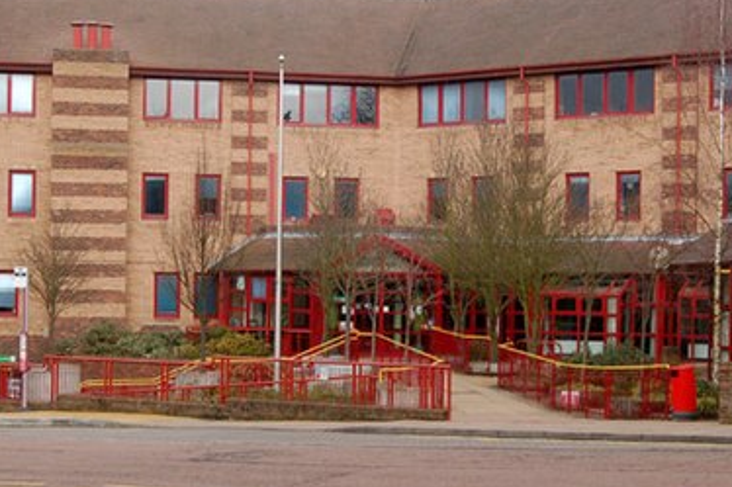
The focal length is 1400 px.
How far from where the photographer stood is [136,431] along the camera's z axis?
1101 inches

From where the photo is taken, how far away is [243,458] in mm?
21108

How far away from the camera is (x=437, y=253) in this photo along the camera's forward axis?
4099cm

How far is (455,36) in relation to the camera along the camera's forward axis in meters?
49.2

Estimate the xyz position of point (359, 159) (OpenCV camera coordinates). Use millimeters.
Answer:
(-235, -2895, 48230)

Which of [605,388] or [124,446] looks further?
[605,388]

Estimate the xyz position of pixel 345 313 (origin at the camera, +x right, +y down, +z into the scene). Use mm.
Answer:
(-589, 2022, 40061)

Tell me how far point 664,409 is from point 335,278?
45.3ft

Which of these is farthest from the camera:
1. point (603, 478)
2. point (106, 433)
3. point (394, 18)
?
point (394, 18)

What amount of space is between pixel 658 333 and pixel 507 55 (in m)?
11.4

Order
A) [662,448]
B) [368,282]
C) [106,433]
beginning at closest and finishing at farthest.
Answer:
[662,448] < [106,433] < [368,282]

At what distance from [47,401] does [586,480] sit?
2137 cm

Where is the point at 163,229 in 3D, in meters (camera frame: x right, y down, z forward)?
(-6.72, -0.45, 46.51)

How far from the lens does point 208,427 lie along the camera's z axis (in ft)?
93.6

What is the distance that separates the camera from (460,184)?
42.2 meters

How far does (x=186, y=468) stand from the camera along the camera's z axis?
1980cm

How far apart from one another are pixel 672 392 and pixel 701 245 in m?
6.85

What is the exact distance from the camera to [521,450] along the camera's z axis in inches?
856

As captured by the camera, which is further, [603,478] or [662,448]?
[662,448]

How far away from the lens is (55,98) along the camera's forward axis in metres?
46.8

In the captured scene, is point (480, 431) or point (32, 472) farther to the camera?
point (480, 431)

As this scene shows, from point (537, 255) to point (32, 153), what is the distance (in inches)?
749

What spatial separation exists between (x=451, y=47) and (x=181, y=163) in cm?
1009
